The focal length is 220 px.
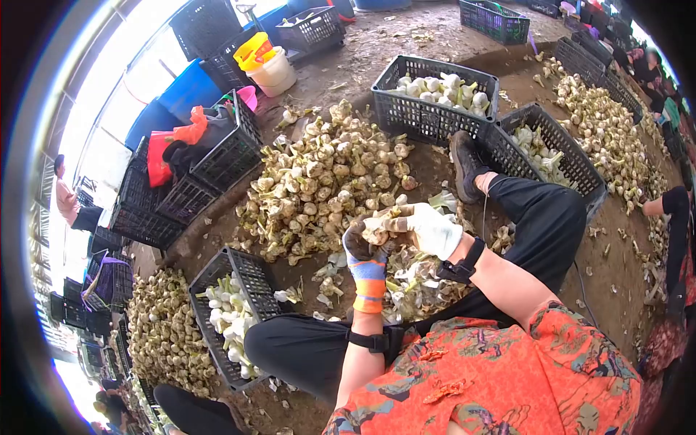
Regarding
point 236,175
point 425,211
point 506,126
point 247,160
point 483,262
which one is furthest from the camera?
point 236,175

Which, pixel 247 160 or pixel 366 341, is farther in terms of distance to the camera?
pixel 247 160

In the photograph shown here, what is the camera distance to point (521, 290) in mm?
287

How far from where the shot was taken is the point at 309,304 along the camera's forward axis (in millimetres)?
739

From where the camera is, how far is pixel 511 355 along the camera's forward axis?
0.605 ft

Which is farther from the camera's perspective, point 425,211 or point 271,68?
point 271,68

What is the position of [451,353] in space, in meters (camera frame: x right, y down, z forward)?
(0.115, 0.178, 0.261)

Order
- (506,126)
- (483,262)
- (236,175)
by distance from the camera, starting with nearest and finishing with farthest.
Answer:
(483,262), (506,126), (236,175)

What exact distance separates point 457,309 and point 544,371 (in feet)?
0.91

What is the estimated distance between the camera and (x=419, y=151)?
82.2 cm

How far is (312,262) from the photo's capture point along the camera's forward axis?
0.79 meters

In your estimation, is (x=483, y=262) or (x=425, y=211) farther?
(x=425, y=211)

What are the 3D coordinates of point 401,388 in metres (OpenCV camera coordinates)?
(0.041, 0.204, 0.226)

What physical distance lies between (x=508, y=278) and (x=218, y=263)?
811 mm

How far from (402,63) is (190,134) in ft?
3.05

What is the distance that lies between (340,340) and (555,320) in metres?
0.41

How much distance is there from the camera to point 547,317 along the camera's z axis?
20.2cm

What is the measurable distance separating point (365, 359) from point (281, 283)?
0.54 metres

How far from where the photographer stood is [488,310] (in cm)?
38.5

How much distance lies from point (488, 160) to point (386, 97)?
1.431 feet

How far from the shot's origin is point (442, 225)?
0.35 meters

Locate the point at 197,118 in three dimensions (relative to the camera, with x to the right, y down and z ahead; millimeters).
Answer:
(-718, -452, 647)

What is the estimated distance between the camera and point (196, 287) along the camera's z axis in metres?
0.63
